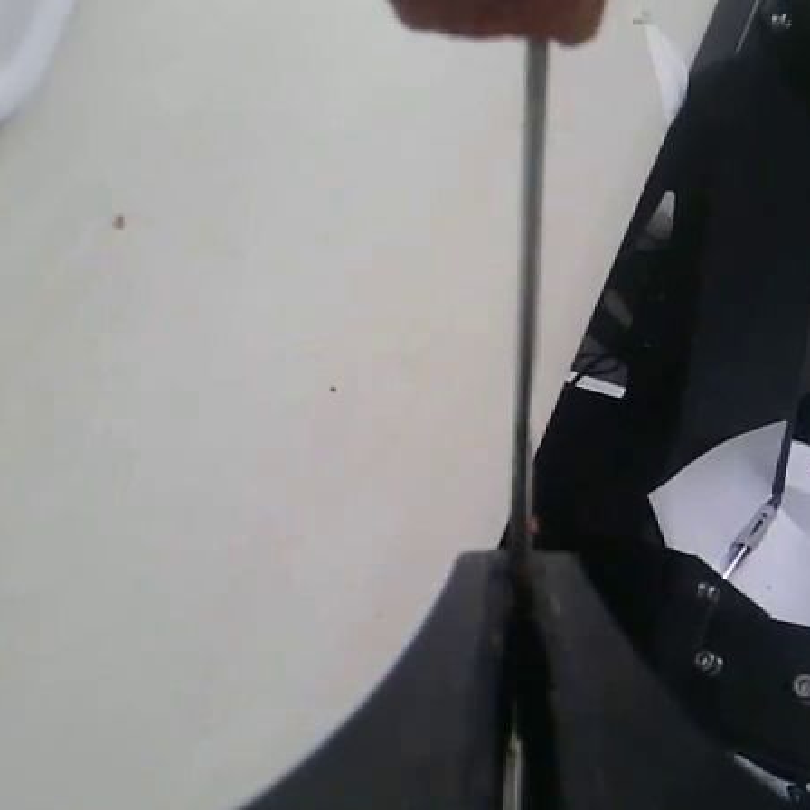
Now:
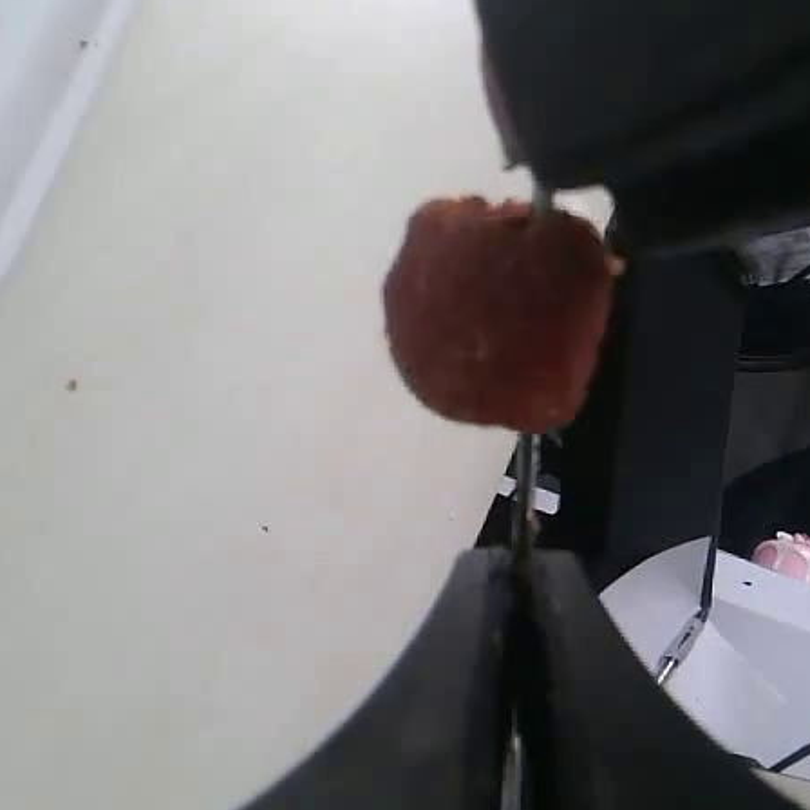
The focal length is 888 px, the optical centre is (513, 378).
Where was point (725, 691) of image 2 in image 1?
[800, 579]
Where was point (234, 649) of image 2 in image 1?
[303, 518]
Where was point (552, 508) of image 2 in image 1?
[620, 391]
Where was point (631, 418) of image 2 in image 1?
[710, 290]
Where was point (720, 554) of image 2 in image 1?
[794, 443]
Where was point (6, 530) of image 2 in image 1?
[51, 381]
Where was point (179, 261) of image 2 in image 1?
[224, 86]
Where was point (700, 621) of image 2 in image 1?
[773, 508]
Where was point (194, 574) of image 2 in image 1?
[257, 436]
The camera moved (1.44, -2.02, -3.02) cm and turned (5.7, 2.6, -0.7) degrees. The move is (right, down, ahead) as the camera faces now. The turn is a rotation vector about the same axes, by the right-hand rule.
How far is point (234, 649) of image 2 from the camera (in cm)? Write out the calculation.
Match in image 1: (303, 518)
Lens distortion: small
With the camera's turn undone = (303, 518) rotated by (-5.7, -2.6, 0.7) degrees = (253, 610)
Shift in y = 610 − 649 = -39 px
Pixels from centre = 610 − 378 = 232 px
Depth = (focal length × move down − pixels from centre × move ahead) ÷ shift = (888 × (-2.02) − 232 × (-3.02)) ÷ (-39) = (-1793.76 − (-700.64)) ÷ (-39) = -1093.12 ÷ (-39) = 28.0 cm
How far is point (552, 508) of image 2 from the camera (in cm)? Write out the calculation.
Match in image 1: (620, 391)
Lens distortion: small
With the camera's turn undone = (620, 391) rotated by (-5.7, -2.6, 0.7) degrees = (579, 481)
Shift in x = 579 − 552 = 27 px
Pixels from centre = 579 − 513 = 66 px
Depth = (focal length × move right − pixels from centre × move ahead) ÷ shift = (888 × 1.44 − 66 × (-3.02)) ÷ 27 = (1278.72 − (-199.32)) ÷ 27 = 1478.04 ÷ 27 = 54.7 cm
